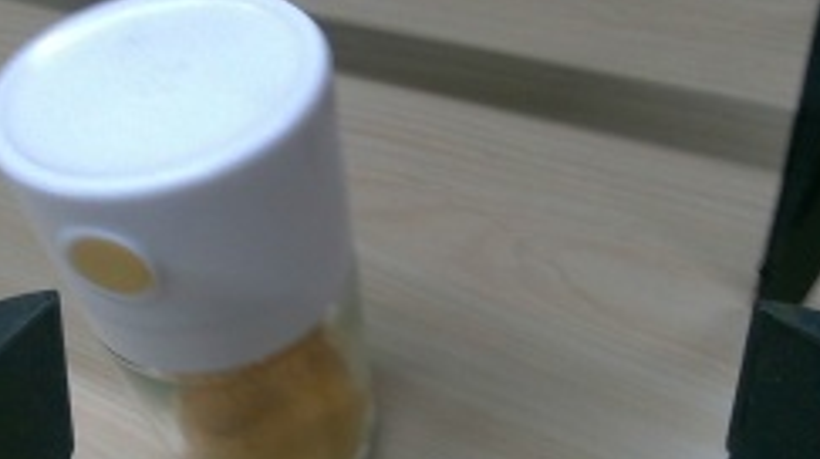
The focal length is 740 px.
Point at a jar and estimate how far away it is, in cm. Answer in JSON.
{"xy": [197, 224], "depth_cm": 13.0}
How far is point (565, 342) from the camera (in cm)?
23.8
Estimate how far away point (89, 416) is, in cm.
24.2
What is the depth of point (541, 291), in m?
0.25
